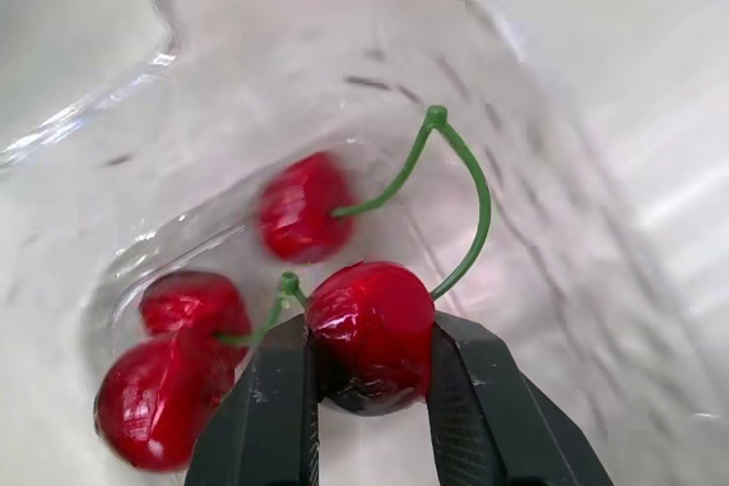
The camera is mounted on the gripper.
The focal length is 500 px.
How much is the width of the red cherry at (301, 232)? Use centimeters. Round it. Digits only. 3
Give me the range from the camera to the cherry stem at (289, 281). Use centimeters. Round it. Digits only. 14
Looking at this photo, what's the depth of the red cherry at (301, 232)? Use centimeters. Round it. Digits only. 13
